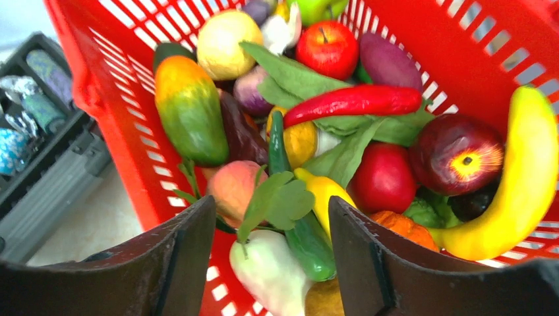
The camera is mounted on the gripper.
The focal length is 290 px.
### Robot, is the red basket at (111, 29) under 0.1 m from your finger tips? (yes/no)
no

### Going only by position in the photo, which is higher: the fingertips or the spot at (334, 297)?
the fingertips

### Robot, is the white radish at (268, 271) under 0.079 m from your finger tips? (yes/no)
no

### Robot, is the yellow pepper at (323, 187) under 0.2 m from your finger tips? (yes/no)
yes

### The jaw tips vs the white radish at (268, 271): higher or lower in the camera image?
higher

